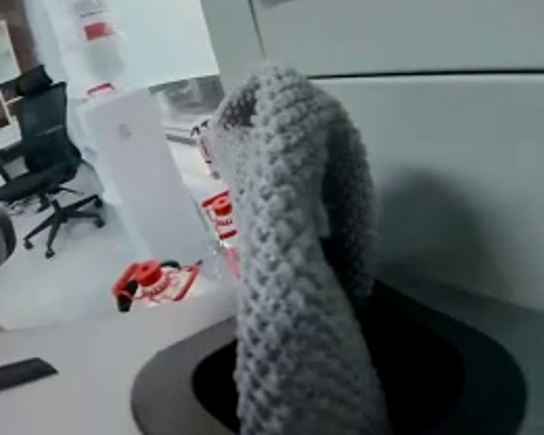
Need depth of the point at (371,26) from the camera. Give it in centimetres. 6.3 cm from the camera.
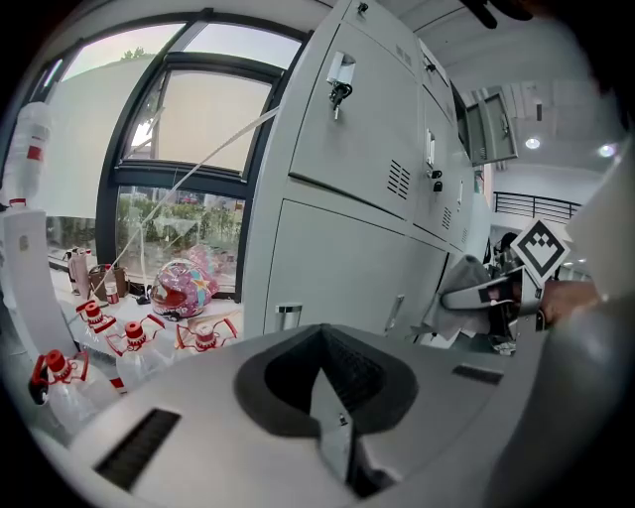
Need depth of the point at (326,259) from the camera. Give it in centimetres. 22.8 cm from the camera.
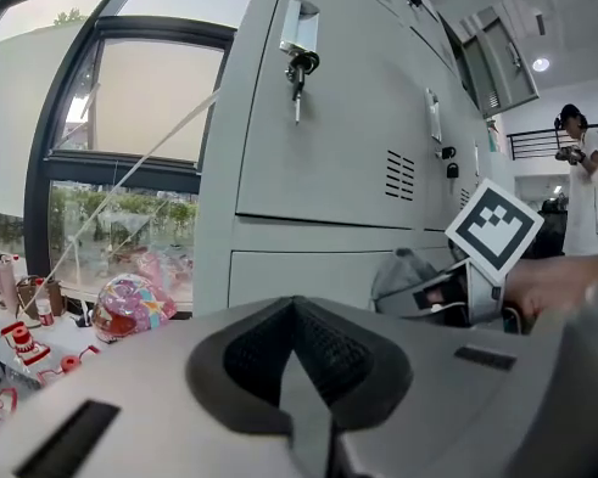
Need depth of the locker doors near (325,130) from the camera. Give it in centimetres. 16.3 cm from the camera.
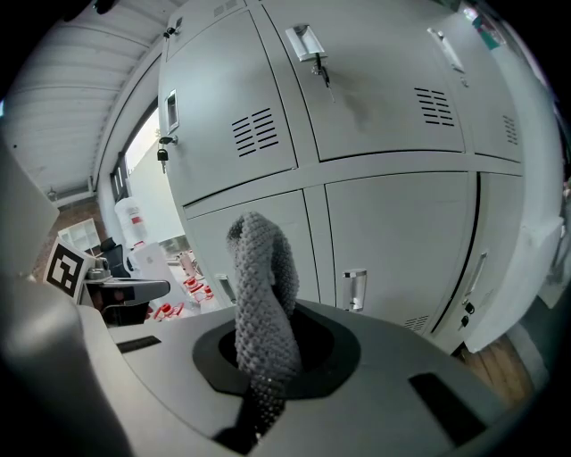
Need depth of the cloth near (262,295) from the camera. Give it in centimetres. 6.2 cm from the camera.
